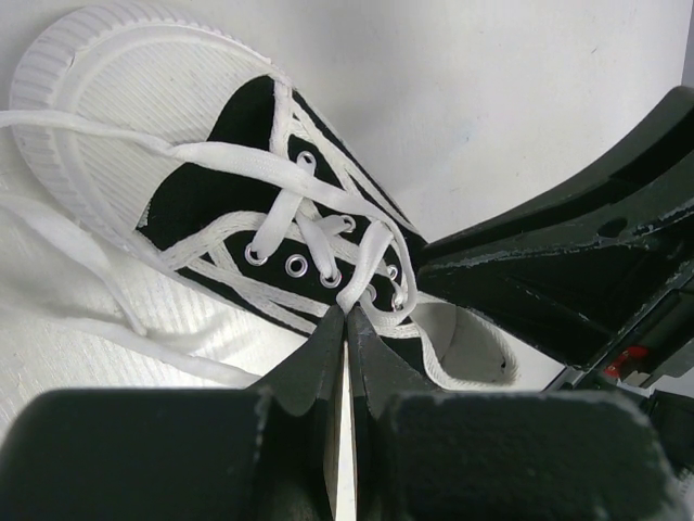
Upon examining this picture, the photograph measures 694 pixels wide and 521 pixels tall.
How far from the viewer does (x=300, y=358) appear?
9.6cm

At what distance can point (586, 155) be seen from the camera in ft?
1.400

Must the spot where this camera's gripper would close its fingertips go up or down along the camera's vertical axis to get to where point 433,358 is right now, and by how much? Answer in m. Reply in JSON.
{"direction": "down", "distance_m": 0.024}

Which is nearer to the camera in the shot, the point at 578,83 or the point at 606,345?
the point at 606,345

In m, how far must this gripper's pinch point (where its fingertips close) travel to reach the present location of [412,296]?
0.037

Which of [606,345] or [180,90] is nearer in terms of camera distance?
[180,90]

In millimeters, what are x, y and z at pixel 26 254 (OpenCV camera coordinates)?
(-116, -5, 151)

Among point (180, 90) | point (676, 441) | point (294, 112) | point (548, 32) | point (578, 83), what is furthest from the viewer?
point (676, 441)

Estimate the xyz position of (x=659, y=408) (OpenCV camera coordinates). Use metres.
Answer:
(0.357, 0.162, 0.484)

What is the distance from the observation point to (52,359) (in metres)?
0.163

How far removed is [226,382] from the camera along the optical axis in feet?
0.701

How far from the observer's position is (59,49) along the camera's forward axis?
121 mm

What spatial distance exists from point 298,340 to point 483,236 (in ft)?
0.379

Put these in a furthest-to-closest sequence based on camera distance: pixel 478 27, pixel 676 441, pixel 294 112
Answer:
pixel 676 441 > pixel 478 27 > pixel 294 112

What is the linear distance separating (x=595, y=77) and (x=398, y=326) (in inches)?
15.04

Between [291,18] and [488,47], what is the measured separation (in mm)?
162

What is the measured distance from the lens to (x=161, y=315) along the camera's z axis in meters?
0.187

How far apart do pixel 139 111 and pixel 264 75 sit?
4.8 cm

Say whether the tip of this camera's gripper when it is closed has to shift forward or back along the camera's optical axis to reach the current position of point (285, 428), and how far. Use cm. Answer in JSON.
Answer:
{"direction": "back", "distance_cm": 10.7}

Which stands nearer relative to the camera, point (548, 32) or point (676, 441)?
point (548, 32)

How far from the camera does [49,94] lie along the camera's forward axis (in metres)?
0.117

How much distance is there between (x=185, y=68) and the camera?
13.7 centimetres

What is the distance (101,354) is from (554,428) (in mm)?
187

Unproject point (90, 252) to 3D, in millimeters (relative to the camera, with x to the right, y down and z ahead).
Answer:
(-100, -6, 163)

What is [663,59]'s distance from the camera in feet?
1.668

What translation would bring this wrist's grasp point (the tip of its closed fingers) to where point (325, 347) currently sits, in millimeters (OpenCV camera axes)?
(-4, 2, -46)

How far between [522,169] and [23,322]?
1.141 ft
